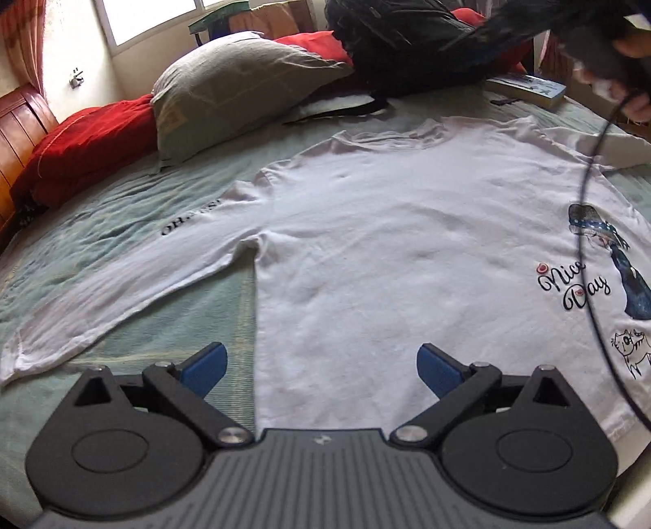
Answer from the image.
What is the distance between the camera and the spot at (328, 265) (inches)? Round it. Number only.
10
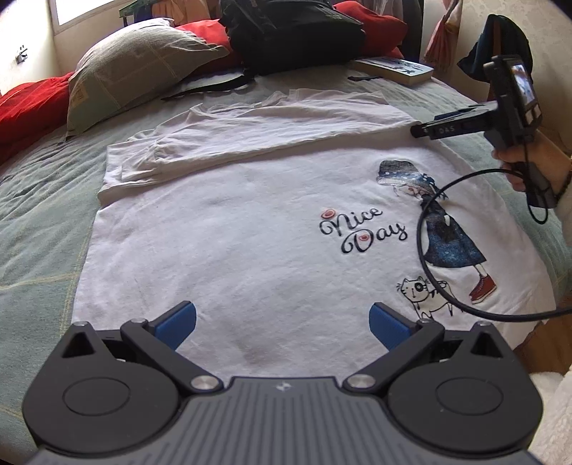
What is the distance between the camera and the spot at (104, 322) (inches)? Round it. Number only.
7
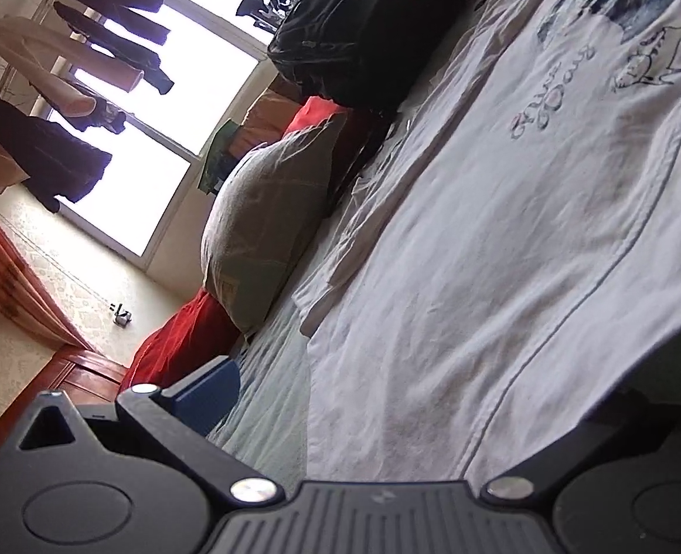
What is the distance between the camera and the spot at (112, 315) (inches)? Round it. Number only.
85
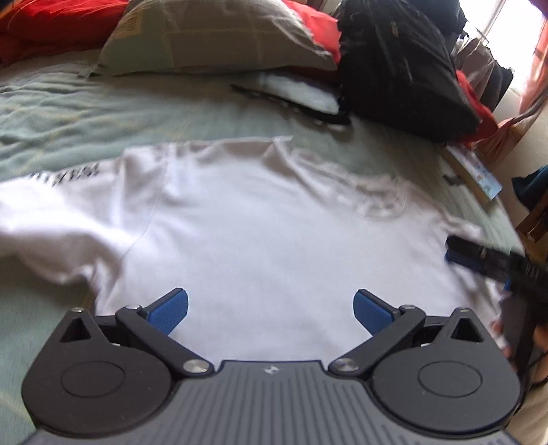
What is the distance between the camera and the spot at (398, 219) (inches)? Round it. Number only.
11
